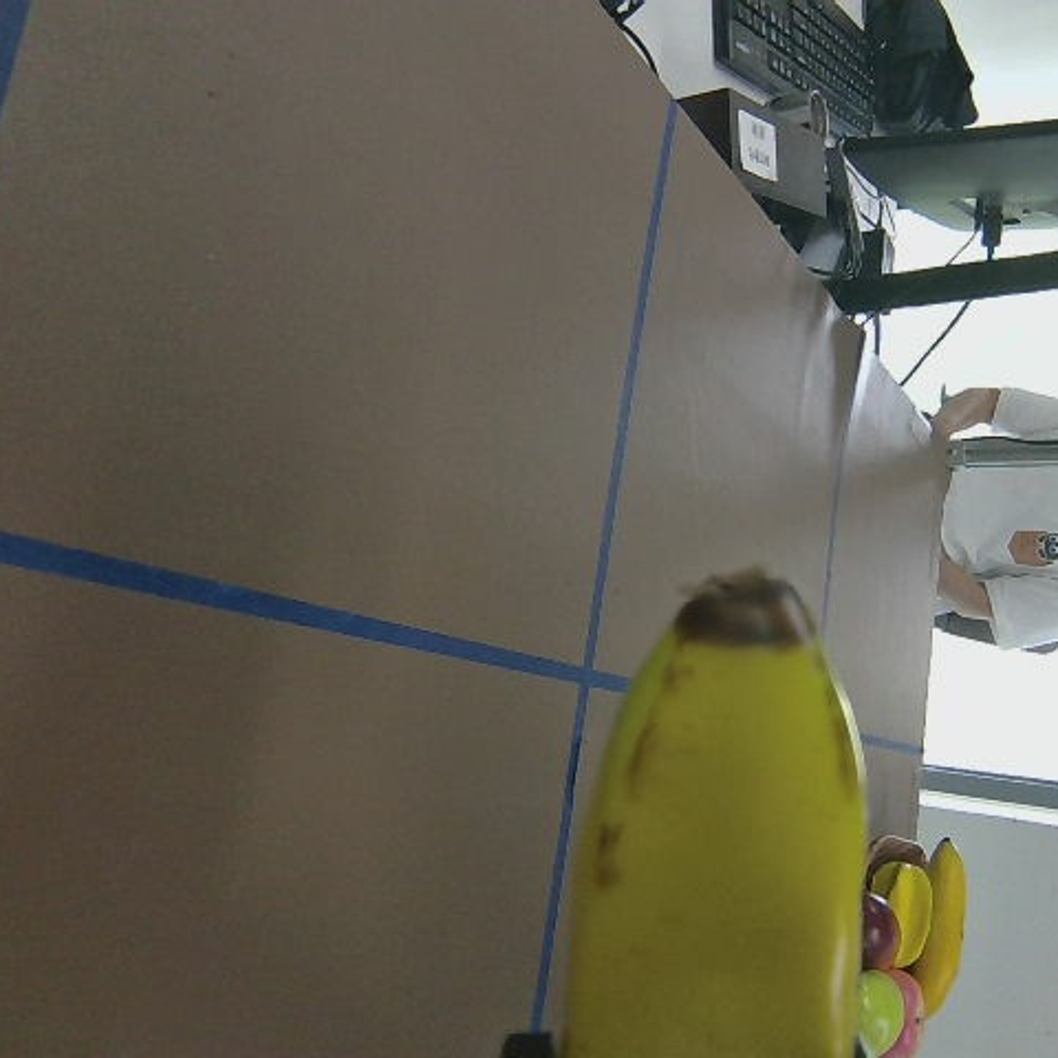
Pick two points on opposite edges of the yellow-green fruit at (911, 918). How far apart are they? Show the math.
Actual size ≈ 9.4 cm
Opposite edges: (892, 861), (923, 951)
Size in the image = √((923 - 892)² + (951 - 861)²) = 95 px
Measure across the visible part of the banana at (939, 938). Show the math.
Actual size ≈ 16.2 cm
Opposite edges: (925, 1012), (956, 852)
Size in the image = √((956 - 925)² + (1012 - 852)²) = 163 px
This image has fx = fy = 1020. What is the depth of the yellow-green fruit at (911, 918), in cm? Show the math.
Distance from the camera = focal length · actual size / size in the image = 1020 · 9.4 / 95 = 100.9 cm
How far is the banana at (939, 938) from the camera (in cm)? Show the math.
Distance from the camera = focal length · actual size / size in the image = 1020 · 16.2 / 163 = 101.4 cm
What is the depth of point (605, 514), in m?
0.637
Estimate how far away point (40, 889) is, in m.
0.342
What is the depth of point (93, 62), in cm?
35.1
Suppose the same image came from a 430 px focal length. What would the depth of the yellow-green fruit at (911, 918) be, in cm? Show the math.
Distance from the camera = focal length · actual size / size in the image = 430 · 9.4 / 95 = 42.5 cm
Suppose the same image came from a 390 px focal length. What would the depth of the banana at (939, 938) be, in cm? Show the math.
Distance from the camera = focal length · actual size / size in the image = 390 · 16.2 / 163 = 38.8 cm
